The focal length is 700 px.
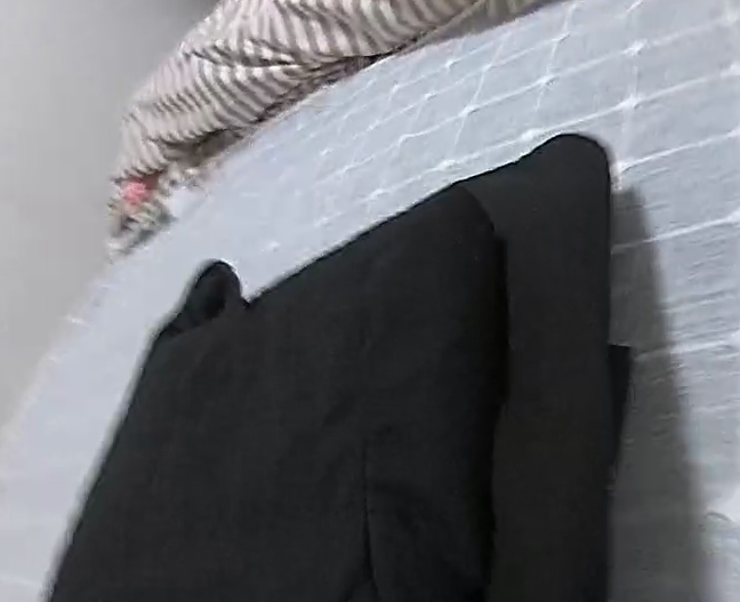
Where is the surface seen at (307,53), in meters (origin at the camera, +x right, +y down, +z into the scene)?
(-0.087, -0.311, 0.843)

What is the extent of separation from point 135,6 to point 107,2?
9.3cm

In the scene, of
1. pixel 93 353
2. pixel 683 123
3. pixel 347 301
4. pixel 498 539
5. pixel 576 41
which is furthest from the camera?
pixel 93 353

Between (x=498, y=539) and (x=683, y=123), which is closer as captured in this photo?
(x=498, y=539)

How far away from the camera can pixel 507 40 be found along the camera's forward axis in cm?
61.8

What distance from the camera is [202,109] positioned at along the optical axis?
99.4 centimetres

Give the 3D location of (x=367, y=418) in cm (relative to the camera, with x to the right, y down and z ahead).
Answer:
(-0.1, 3.4, 20.4)

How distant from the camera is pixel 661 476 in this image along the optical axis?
0.721ft

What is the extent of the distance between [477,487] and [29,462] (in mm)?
808

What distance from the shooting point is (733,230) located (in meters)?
0.275

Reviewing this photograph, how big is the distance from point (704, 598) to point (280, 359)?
18.5 cm

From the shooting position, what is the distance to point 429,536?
15.7cm

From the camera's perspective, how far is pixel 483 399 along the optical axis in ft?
0.623

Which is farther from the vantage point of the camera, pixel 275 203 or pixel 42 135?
pixel 42 135

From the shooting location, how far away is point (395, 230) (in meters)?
0.262

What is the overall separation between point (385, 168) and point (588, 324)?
0.392 m

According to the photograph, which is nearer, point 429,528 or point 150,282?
point 429,528

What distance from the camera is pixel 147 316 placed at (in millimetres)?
776

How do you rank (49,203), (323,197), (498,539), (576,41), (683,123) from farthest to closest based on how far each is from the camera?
1. (49,203)
2. (323,197)
3. (576,41)
4. (683,123)
5. (498,539)

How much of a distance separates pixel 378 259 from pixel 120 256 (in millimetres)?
1032

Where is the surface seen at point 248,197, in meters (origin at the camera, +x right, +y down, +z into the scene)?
(-0.146, -0.125, 0.820)

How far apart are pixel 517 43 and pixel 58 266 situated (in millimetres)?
1413

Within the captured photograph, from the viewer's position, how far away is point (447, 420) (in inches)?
7.23
